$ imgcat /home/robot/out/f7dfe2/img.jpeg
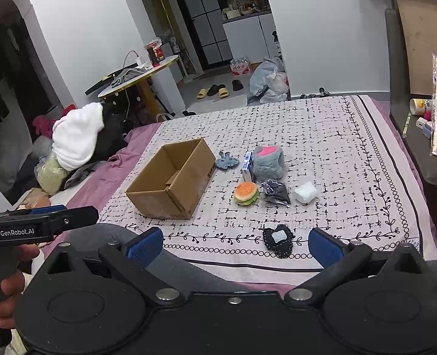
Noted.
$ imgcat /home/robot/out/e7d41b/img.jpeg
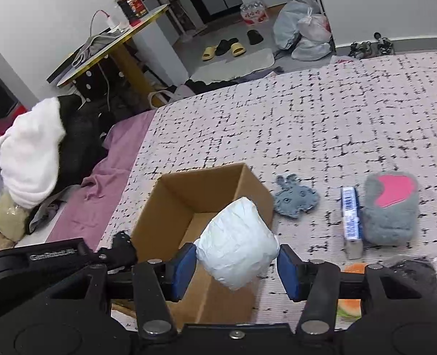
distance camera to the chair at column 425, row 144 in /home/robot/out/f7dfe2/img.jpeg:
44.1 centimeters
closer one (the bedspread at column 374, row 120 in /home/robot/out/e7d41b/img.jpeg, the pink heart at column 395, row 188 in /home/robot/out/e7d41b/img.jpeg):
the pink heart
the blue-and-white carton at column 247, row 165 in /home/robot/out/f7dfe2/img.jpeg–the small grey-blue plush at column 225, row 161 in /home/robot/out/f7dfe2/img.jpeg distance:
10.9 centimeters
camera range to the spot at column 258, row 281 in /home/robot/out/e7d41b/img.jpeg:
30.1 centimeters
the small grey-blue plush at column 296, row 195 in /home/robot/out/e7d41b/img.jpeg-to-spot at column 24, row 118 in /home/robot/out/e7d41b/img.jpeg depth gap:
34.9 centimeters
